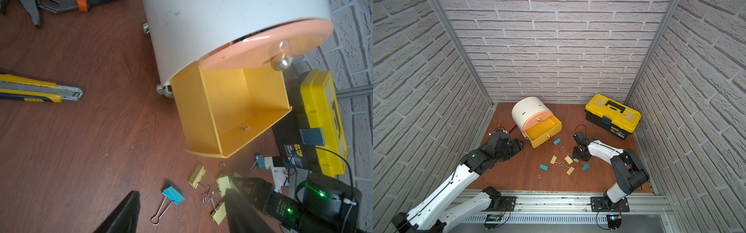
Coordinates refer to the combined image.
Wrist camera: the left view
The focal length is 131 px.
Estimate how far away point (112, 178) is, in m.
0.24
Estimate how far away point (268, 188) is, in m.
0.32
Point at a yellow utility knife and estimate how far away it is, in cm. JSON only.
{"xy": [36, 90], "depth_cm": 18.5}
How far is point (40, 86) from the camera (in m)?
0.19
